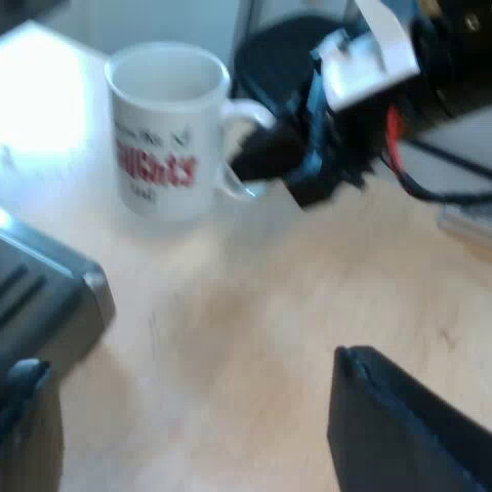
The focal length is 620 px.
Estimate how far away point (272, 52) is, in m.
1.139
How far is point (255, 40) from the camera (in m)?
1.161
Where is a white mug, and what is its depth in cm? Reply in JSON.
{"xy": [173, 108], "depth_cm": 38.3}
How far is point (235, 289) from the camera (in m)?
0.481
